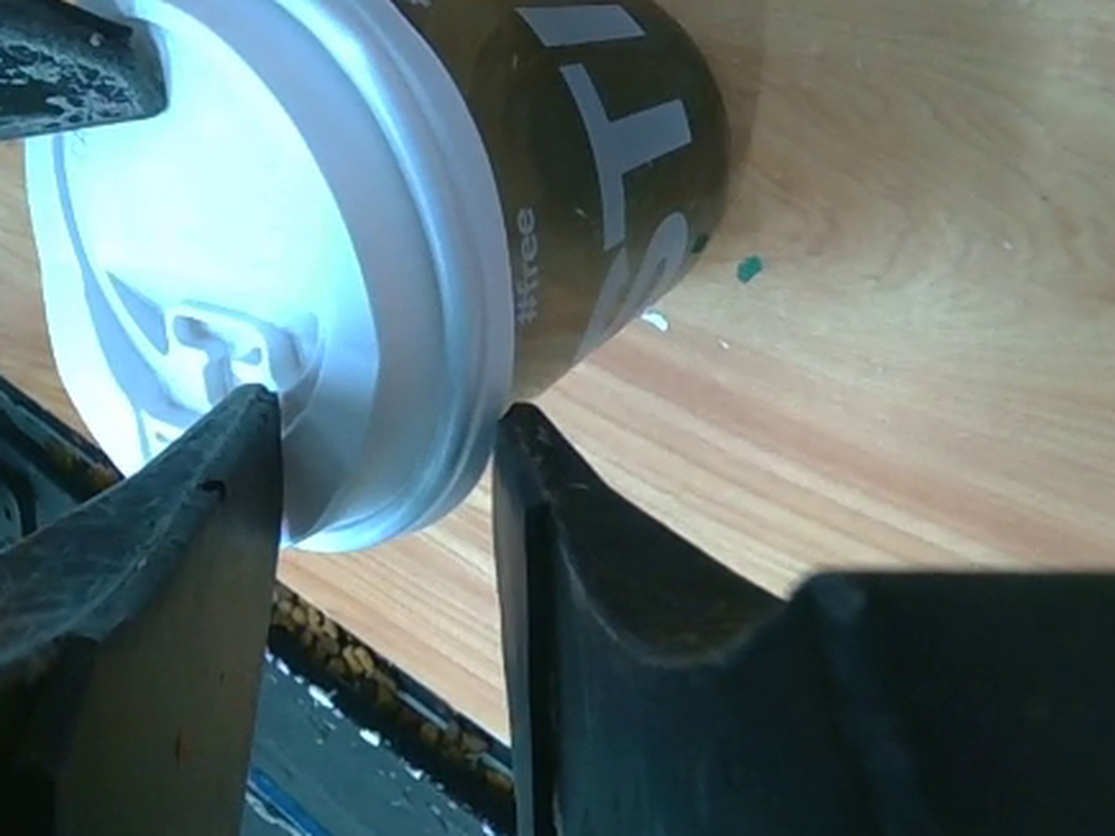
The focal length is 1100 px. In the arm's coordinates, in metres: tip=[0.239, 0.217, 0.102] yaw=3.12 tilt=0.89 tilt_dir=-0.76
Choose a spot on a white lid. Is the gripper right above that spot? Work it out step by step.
White lid: at (272, 246)
Where the gripper would land: (705, 268)
Gap right in the image ≈ -0.003 m
Gap up in the image ≈ 0.026 m
Image right, in the arm's axes = (cos(yaw), sin(yaw)) = (cos(3.12), sin(3.12)) = (-1.000, 0.022)
Image up, in the arm's axes = (-sin(yaw), cos(yaw)) = (-0.022, -1.000)
Move = gap right × image right + gap up × image up = -0.003 × (-1.000, 0.022) + 0.026 × (-0.022, -1.000) = (0.002, -0.026) m
Target = tip + move = (0.239, 0.217) + (0.002, -0.026) = (0.241, 0.191) m
Length of the move = √(0.002² + (-0.026)²) = 0.026 m
Lined up (within 0.02 m)? 0.026 ≥ 0.02, so no
